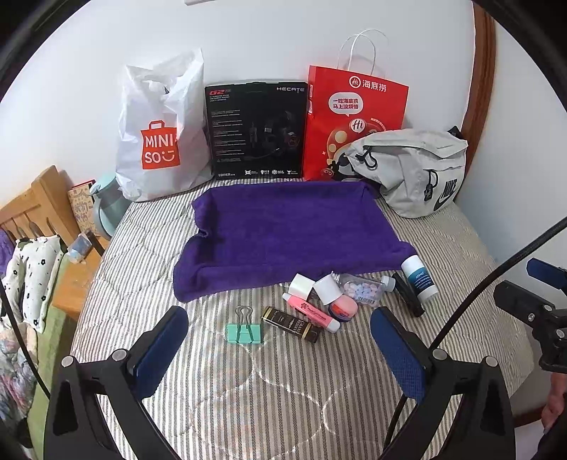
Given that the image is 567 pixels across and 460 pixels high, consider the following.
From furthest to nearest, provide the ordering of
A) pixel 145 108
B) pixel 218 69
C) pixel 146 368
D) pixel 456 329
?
pixel 218 69 → pixel 145 108 → pixel 456 329 → pixel 146 368

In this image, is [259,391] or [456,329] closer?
[259,391]

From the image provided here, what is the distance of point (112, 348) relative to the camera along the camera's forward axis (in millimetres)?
227

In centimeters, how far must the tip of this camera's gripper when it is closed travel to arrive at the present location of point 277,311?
15.8

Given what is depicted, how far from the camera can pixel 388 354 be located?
84mm

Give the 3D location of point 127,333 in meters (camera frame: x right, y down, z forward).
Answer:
(-0.231, 0.133, 0.248)

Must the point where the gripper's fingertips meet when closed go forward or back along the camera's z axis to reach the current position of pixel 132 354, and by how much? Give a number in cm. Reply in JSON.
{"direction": "back", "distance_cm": 6.8}

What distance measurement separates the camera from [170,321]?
3.48 inches

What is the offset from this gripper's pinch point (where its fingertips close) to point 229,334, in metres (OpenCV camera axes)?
(-0.064, 0.078, 0.123)

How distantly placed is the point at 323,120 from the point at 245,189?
0.725ft

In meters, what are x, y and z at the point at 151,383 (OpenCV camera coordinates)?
(-0.052, 0.055, 0.062)

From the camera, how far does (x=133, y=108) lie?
299 millimetres

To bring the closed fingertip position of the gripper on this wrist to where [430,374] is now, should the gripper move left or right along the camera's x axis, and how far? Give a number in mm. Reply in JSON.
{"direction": "right", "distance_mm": 56}

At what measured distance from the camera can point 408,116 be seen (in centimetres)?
47.0

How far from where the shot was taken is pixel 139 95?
28.2 centimetres

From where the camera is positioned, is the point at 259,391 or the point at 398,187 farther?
the point at 398,187

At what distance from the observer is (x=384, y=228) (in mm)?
364

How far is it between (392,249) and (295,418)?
0.965 feet

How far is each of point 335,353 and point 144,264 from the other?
1.127ft

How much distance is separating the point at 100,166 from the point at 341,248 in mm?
742

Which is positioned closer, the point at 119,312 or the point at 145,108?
the point at 119,312

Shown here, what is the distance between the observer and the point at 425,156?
0.337 metres

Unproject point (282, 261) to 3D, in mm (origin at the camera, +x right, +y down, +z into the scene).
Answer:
(3, 25, 341)

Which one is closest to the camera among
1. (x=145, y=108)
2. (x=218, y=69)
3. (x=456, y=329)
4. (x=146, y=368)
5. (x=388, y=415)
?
(x=146, y=368)

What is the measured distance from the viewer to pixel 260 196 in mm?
433

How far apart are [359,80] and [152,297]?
549 mm

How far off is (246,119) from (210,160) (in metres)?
0.135
